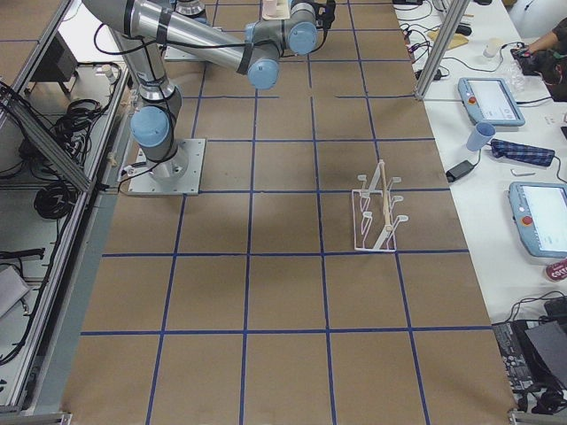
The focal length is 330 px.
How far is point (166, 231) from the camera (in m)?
1.106
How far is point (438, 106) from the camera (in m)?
1.495
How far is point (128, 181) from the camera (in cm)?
119.6
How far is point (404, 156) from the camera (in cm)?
125.4
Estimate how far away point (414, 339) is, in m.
0.928
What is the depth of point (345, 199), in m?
1.158
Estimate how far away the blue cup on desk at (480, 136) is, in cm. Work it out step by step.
Endpoints: (470, 148), (489, 123)
Physical size ≈ 12.2 cm
Size in the image = sqrt((489 - 470)^2 + (148 - 123)^2) = 31 px
Distance = focal length * physical size / size in the image = 330 * 12.2 / 31 = 129.9 cm
